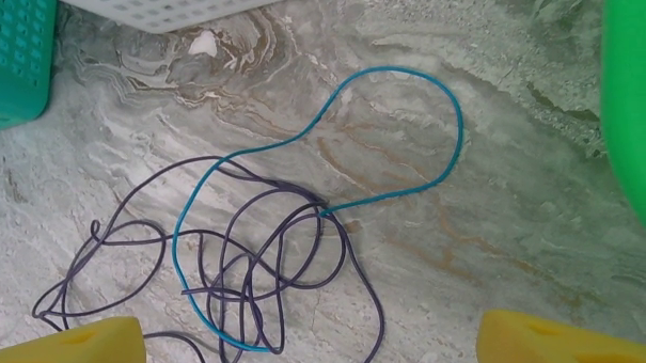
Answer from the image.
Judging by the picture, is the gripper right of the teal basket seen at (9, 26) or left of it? Right
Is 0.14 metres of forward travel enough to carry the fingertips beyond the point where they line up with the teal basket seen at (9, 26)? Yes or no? No
